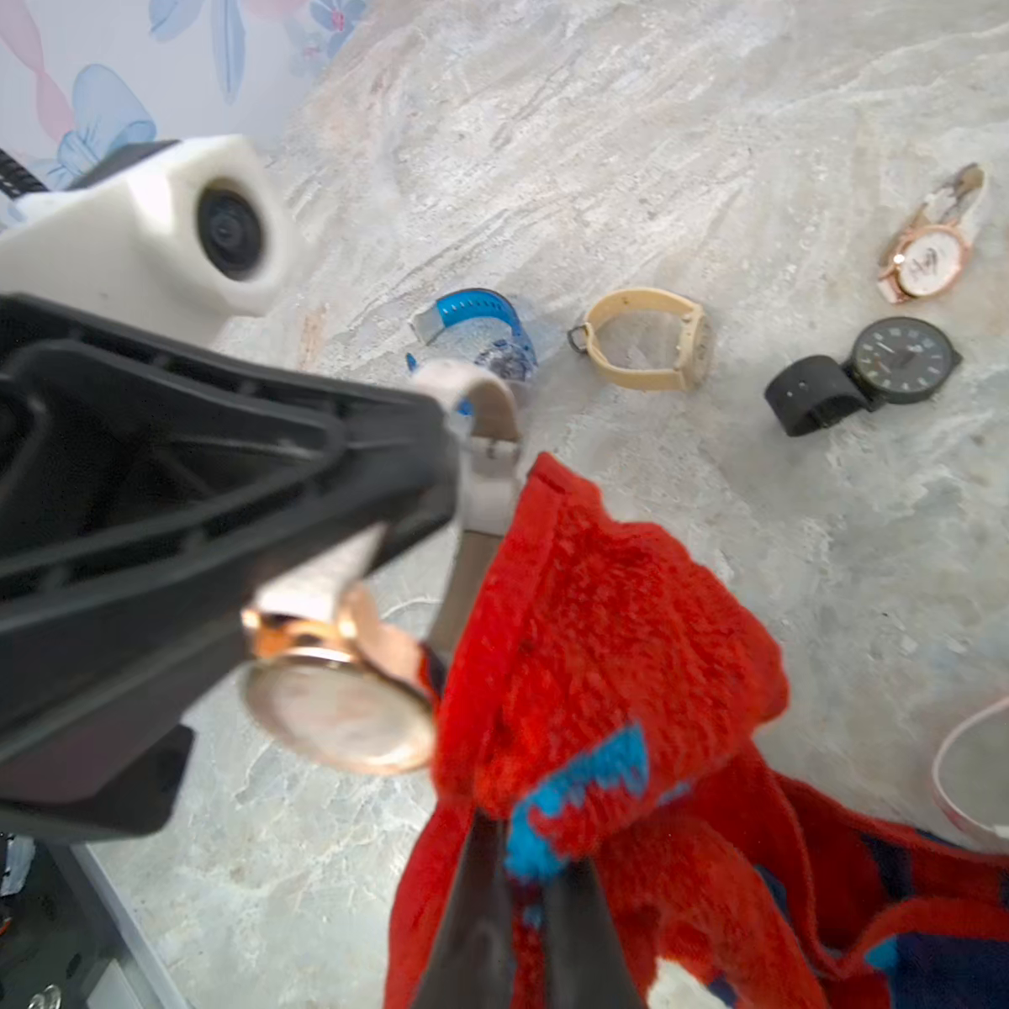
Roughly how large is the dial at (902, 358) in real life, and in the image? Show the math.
Physical span ~ 4.1 cm
Edge pixels: (877, 395), (927, 323)
Apparent span = sqrt((927 - 877)**2 + (395 - 323)**2) = 88 px
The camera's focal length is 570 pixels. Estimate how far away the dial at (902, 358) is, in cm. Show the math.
Depth = focal length * physical span / apparent span = 570 * 4.1 / 88 = 26.6 cm
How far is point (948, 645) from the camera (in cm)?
21.6
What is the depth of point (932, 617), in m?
0.22
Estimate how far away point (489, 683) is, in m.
0.08
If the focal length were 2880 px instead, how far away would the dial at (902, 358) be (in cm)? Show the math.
Depth = focal length * physical span / apparent span = 2880 * 4.1 / 88 = 134.2 cm
